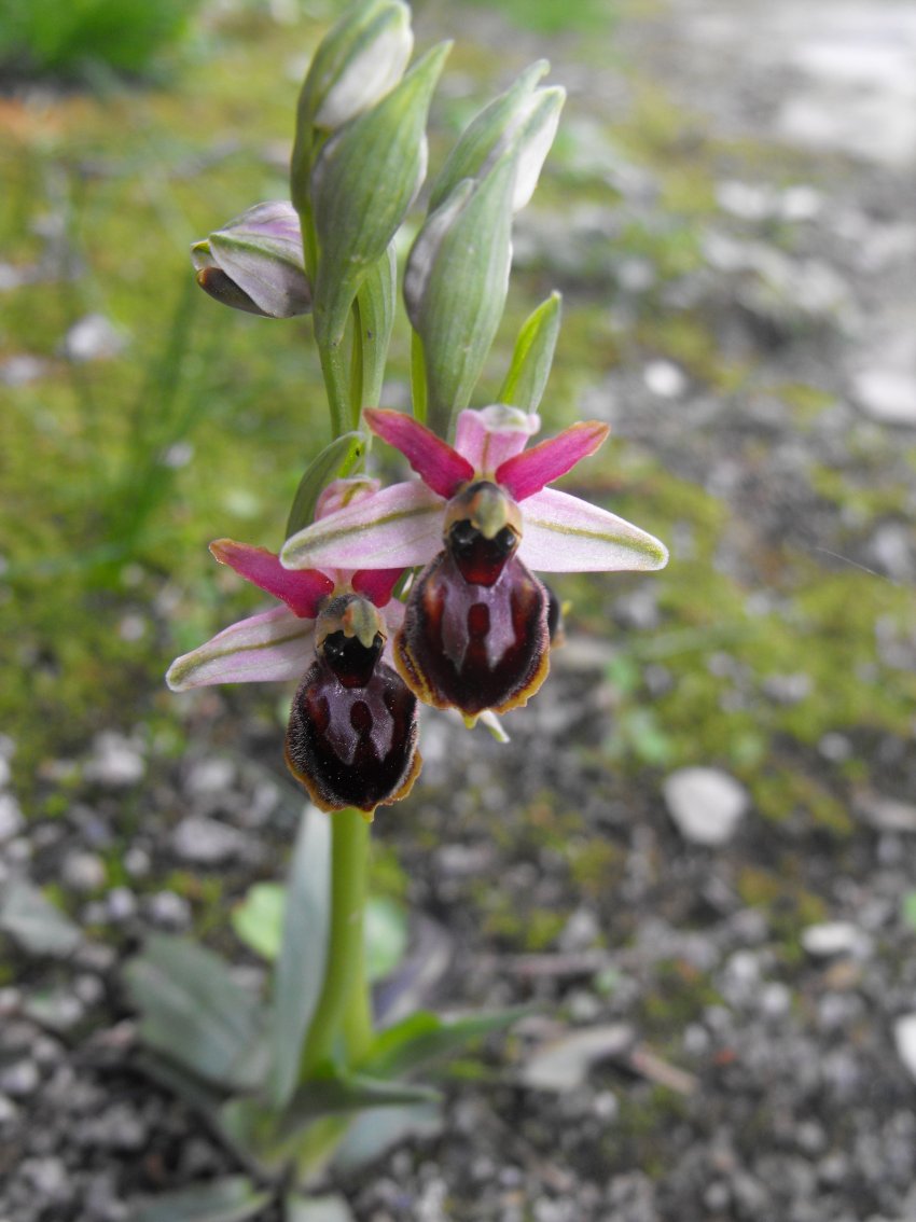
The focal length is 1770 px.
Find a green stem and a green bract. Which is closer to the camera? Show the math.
Green stem: pixel (344, 950), depth ≈ 15.9 cm
Green bract: pixel (368, 190), depth ≈ 13.2 cm
Depths: 13.2 < 15.9
Closer: green bract
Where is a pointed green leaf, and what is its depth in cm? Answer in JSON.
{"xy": [300, 950], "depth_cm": 17.7}
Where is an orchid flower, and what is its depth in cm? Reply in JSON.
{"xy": [479, 552], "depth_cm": 13.5}
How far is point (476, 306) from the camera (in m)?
0.138
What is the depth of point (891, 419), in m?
0.315
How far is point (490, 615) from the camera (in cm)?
13.5
